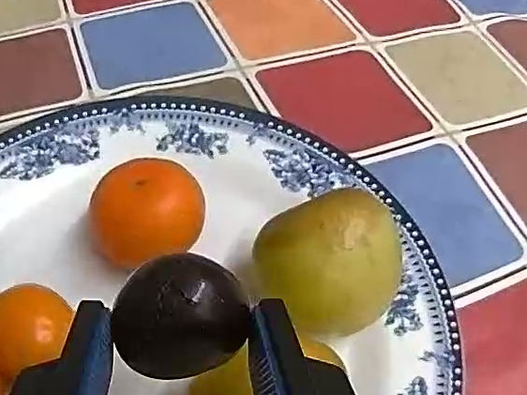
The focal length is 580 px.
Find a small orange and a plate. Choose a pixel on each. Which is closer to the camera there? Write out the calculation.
Small orange: at (148, 204), depth ≈ 19.2 cm
Plate: at (18, 195), depth ≈ 22.9 cm
Depths: 19.2 < 22.9
Closer: small orange
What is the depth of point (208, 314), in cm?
11.2
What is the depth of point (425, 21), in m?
0.314
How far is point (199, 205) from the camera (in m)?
0.198
